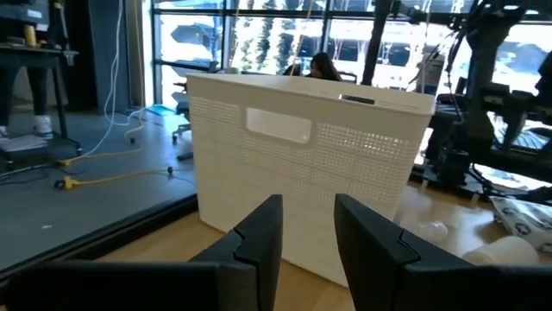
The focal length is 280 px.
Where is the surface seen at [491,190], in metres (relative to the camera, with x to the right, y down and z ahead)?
(0.488, 0.074, 0.633)

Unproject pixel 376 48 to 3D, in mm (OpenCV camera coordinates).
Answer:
(377, -420, 1068)

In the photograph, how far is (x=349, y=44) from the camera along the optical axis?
3.12 m

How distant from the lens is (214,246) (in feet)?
0.21

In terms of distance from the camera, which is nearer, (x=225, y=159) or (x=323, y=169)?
(x=323, y=169)

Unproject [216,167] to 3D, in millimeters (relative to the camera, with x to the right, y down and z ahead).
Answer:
(-77, 11, 349)

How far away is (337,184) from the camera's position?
26.7 centimetres

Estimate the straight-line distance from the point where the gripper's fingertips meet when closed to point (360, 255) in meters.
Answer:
0.04

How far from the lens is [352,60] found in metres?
3.15

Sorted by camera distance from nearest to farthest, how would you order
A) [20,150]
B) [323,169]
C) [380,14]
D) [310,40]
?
[323,169] → [380,14] → [20,150] → [310,40]

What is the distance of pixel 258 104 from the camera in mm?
284

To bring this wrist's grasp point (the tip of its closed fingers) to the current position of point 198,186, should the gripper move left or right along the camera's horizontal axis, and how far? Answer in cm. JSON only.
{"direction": "left", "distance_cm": 11.9}

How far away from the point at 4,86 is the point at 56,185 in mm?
1032

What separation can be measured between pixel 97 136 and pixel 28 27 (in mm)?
1294

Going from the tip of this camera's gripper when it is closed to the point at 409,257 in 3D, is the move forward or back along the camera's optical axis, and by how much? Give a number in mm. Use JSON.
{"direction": "back", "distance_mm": 50}

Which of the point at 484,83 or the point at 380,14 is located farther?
the point at 380,14

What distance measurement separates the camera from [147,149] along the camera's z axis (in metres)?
3.09

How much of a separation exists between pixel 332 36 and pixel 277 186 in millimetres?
3267

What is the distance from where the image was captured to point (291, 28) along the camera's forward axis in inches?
132.59

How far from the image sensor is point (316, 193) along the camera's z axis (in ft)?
0.93

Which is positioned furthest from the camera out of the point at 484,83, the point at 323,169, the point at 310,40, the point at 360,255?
the point at 310,40

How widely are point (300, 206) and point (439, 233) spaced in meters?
0.27

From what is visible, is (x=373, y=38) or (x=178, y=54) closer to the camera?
(x=373, y=38)

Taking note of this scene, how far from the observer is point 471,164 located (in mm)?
657

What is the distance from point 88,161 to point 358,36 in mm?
3036

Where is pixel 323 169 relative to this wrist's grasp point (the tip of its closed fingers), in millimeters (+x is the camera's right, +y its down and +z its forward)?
(34, -8, 160)

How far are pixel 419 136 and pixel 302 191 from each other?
4.89 inches
